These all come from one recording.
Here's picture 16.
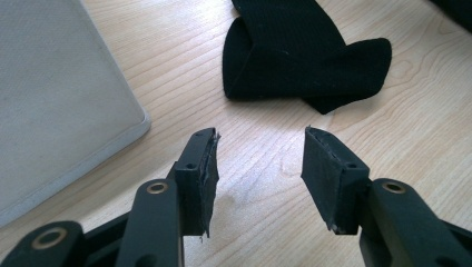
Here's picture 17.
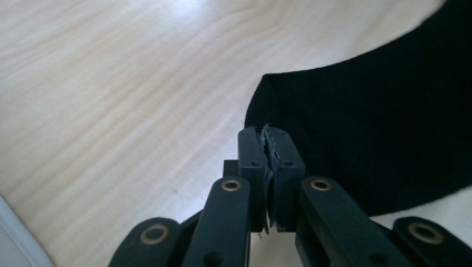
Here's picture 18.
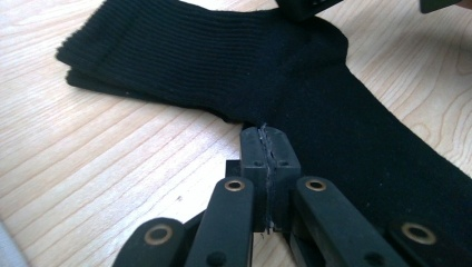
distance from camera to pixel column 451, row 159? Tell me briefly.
Roughly 12.6 centimeters.
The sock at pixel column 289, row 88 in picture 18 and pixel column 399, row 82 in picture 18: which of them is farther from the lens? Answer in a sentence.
My answer is pixel column 399, row 82 in picture 18.
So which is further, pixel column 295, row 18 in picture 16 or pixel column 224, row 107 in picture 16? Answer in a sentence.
Pixel column 295, row 18 in picture 16 is the more distant one.
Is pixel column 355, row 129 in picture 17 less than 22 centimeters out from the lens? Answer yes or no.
Yes
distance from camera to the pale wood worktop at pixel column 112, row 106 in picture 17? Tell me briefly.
Maybe 14.7 centimeters.
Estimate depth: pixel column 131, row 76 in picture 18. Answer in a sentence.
I'd estimate 13.4 centimeters.
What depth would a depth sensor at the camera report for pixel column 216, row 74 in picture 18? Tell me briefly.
13.8 centimeters or so.
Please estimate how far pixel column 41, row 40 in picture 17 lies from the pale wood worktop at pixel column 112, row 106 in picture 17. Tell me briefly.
Close to 8.8 centimeters.
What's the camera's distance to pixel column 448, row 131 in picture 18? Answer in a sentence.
Its depth is about 13.4 centimeters.
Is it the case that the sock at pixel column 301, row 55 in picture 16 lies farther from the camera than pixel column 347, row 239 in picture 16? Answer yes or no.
Yes
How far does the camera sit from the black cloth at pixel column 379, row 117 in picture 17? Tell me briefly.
Close to 11.9 centimeters.
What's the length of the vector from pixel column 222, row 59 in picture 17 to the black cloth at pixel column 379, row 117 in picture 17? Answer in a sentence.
My estimate is 9.7 centimeters.
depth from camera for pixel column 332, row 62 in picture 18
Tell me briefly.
Close to 14.2 centimeters.
